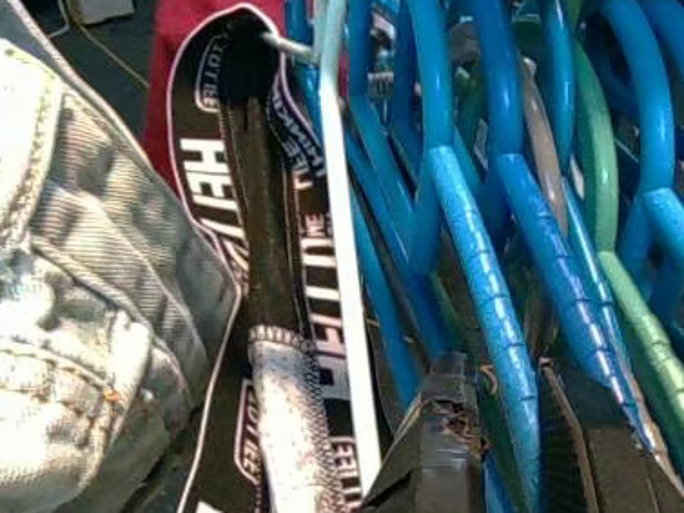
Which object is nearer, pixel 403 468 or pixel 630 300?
pixel 403 468

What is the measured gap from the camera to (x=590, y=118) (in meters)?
0.13

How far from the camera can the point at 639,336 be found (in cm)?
11.1

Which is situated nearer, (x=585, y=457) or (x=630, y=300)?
(x=585, y=457)

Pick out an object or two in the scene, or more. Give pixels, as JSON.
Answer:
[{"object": "white wire hanger", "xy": [340, 136]}]

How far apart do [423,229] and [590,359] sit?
4.9 centimetres

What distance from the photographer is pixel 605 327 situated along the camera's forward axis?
0.355ft

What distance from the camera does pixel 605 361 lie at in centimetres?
10.1

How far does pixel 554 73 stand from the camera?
13.2 cm

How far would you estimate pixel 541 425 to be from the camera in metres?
0.09

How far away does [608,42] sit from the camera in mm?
147

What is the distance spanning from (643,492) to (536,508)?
20 mm

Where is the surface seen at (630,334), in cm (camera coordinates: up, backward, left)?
(-1.2, -11.2, -4.6)

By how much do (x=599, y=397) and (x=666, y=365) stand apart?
0.03 metres

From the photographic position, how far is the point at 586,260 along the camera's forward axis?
118mm

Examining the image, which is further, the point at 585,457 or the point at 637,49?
the point at 637,49

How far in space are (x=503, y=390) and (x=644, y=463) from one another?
0.096ft

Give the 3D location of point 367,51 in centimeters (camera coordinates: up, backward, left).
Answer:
(5.3, -19.4, -0.7)
